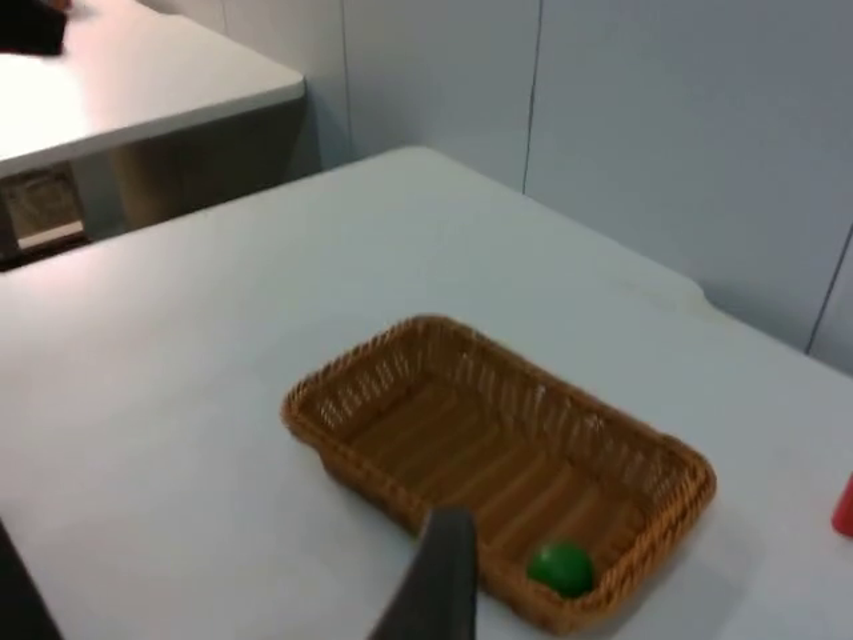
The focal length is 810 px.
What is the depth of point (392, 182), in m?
1.095
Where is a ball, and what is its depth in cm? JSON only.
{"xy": [560, 567], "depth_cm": 51.8}
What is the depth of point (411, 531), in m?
0.587
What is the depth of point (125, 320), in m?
0.821
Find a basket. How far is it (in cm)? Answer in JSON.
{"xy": [401, 334], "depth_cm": 70.3}
